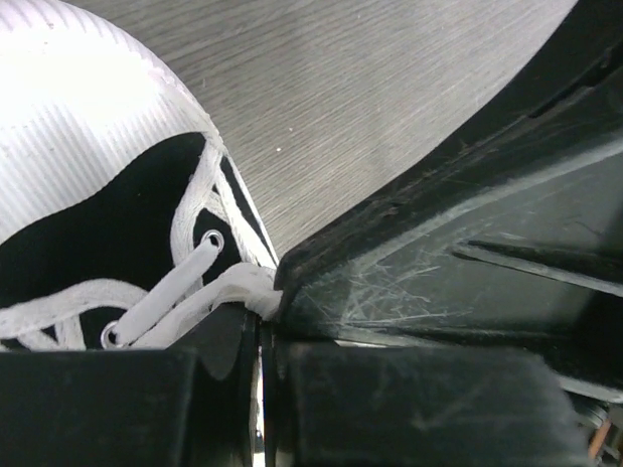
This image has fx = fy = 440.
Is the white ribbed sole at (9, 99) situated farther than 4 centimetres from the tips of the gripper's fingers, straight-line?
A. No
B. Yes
B.
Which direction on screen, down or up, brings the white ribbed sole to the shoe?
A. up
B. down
B.
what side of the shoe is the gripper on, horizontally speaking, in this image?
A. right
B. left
A.
